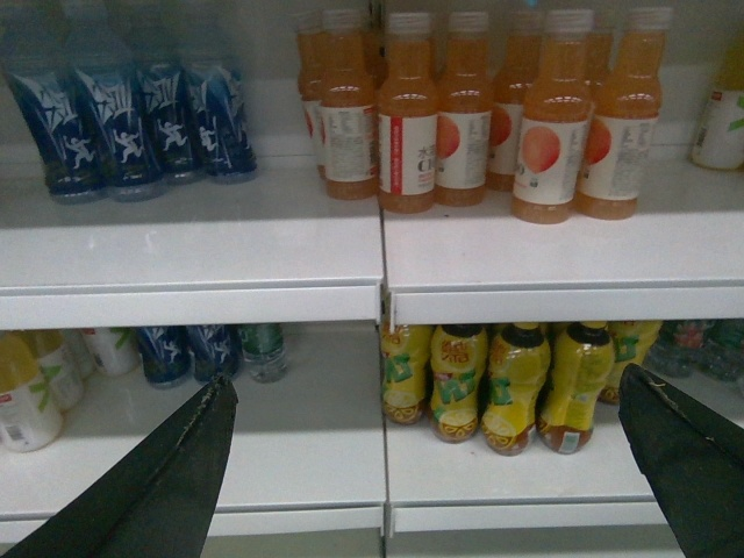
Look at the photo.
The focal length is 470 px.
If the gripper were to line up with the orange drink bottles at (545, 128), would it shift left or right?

right

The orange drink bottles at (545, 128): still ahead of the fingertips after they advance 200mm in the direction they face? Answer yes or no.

yes

